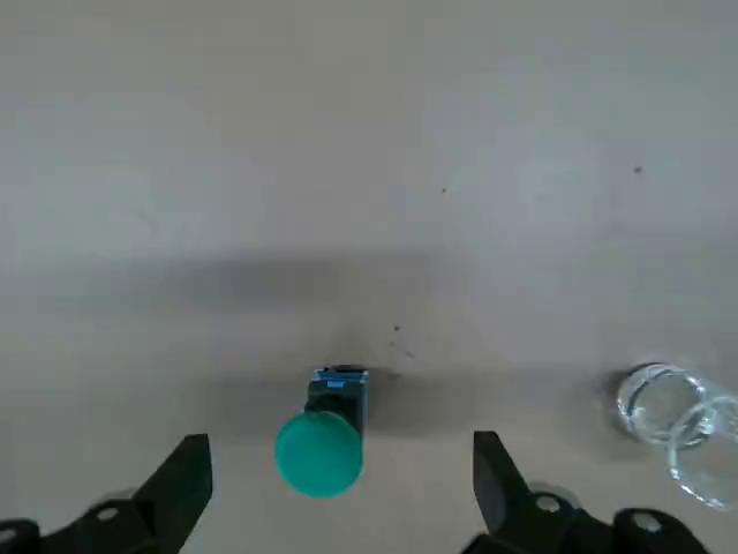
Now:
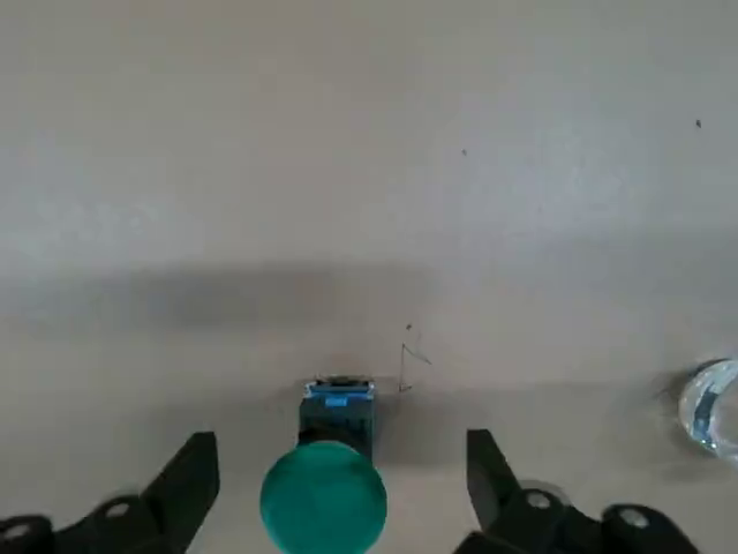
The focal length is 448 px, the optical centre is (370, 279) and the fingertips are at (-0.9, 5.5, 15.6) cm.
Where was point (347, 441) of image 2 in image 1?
[339, 412]
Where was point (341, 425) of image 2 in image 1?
[336, 401]
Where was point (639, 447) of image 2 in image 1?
[582, 432]
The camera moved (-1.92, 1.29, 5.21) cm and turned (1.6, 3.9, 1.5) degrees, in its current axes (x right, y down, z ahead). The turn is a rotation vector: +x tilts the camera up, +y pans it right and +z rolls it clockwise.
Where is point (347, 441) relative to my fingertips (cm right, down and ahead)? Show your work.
Match in image 1: (339, 412)
Lens distortion: small
Without the rotation = (339, 412) rotated by (-1.6, -3.9, -1.5) degrees = (311, 428)
Disparity in x = 311 − 347 = -36 px
Pixels from centre = 311 − 370 = -59 px
Depth = (focal length × move right − pixels from centre × move ahead) / disparity = (448 × (-1.92) − (-59) × 5.21) / (-36) = (-860.16 − (-307.39)) / (-36) = -552.77 / (-36) = 15.4 cm
Right of the camera = (x − centre x) × depth / focal length = (347 − 370) × 15.4 / 448 = -0.8 cm
Down from the camera = (y − centre y) × depth / focal length = (441 − 279) × 15.4 / 448 = 5.6 cm
From the fingertips = (right, down, depth) − fingertips = (-0.8, 5.6, 15.4) − (-0.9, 5.5, 15.6) = (0.1, 0.1, -0.2) cm
Between the fingers? yes
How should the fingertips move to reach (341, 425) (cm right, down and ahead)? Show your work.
Match in image 1: (336, 401)
Lens distortion: small
Without the rotation = (336, 401) rotated by (-1.6, -3.9, -1.5) degrees = (308, 417)
Disparity in x = 308 − 341 = -33 px
Pixels from centre = 308 − 370 = -62 px
Depth = (focal length × move right − pixels from centre × move ahead) / disparity = (448 × (-1.92) − (-62) × 5.21) / (-33) = (-860.16 − (-323.02)) / (-33) = -537.14 / (-33) = 16.3 cm
Right of the camera = (x − centre x) × depth / focal length = (341 − 370) × 16.3 / 448 = -1.1 cm
Down from the camera = (y − centre y) × depth / focal length = (425 − 279) × 16.3 / 448 = 5.3 cm
From the fingertips = (right, down, depth) − fingertips = (-1.1, 5.3, 16.3) − (-0.9, 5.5, 15.6) = (-0.2, -0.2, 0.7) cm
Between the fingers? maybe
